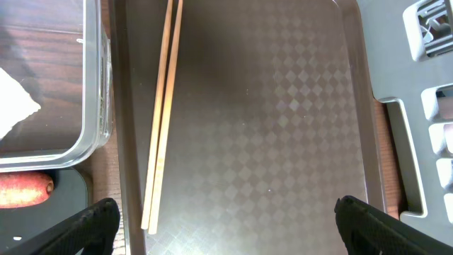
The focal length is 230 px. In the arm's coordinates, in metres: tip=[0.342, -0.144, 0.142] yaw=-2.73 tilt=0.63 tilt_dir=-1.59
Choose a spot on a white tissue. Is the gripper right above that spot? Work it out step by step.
White tissue: at (19, 106)
Spot straight below the gripper: (184, 175)
Error right in the image: about -0.141 m
Error up in the image: about 0.059 m
Image right, in the arm's axes = (cos(yaw), sin(yaw)) = (cos(-2.73), sin(-2.73)) = (-0.916, -0.400)
Image up, in the arm's axes = (-sin(yaw), cos(yaw)) = (0.400, -0.916)
Move = error right * image right + error up * image up = -0.141 * (-0.916, -0.400) + 0.059 * (0.400, -0.916) = (0.153, 0.002) m
Goal = tip + move = (0.342, -0.144) + (0.153, 0.002) = (0.495, -0.142) m
Length of the move = sqrt(0.153^2 + 0.002^2) = 0.153 m
Lined up (within 0.02 m)? 0.153 >= 0.02, so no
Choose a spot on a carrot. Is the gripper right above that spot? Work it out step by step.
Carrot: at (25, 186)
Spot straight below the gripper: (184, 175)
Error right in the image: about -0.126 m
Error up in the image: about -0.005 m
Image right, in the arm's axes = (cos(yaw), sin(yaw)) = (cos(-2.73), sin(-2.73)) = (-0.916, -0.400)
Image up, in the arm's axes = (-sin(yaw), cos(yaw)) = (0.400, -0.916)
Move = error right * image right + error up * image up = -0.126 * (-0.916, -0.400) + (-0.005) * (0.400, -0.916) = (0.113, 0.055) m
Goal = tip + move = (0.342, -0.144) + (0.113, 0.055) = (0.455, -0.089) m
Length of the move = sqrt(0.113^2 + 0.055^2) = 0.126 m
Lined up (within 0.02 m)? 0.126 >= 0.02, so no
